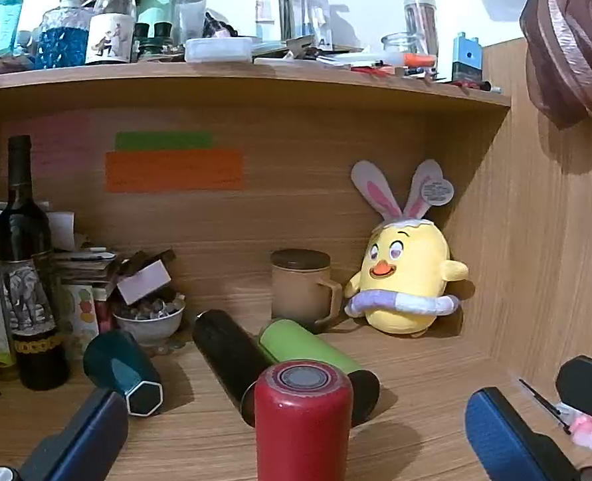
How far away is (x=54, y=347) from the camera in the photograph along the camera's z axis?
409mm

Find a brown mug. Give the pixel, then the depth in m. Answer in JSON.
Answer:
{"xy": [301, 288], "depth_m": 0.586}

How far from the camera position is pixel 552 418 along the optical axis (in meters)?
0.364

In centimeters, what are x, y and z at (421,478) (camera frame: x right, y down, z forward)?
(11.1, 20.6, 30.1)

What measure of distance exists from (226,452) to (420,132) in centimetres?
60.2

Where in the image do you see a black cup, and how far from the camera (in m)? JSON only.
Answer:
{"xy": [228, 355], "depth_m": 0.428}

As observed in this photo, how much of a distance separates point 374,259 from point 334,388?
408 mm

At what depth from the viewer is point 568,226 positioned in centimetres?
40.2

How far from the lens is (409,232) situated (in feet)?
1.951

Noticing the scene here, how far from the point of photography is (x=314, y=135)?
0.644m

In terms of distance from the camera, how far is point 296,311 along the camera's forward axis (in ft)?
1.950

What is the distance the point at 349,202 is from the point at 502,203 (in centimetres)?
25.9

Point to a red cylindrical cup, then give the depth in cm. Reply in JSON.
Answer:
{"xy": [303, 448], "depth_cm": 21.6}

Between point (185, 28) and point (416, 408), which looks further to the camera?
point (185, 28)

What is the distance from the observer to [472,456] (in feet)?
1.067

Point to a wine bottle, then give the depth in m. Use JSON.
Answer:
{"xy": [29, 272], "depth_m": 0.377}

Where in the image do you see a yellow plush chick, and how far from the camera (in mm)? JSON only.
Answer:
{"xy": [404, 278], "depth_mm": 567}

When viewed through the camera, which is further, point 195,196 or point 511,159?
point 195,196

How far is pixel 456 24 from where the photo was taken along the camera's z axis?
0.634 meters

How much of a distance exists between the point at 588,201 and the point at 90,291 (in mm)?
609

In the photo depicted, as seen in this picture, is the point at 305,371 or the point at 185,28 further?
the point at 185,28

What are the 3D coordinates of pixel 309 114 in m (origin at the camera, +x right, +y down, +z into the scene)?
(0.021, -0.203, 0.634)

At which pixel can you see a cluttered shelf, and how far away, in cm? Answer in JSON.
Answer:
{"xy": [198, 76], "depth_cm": 37.4}
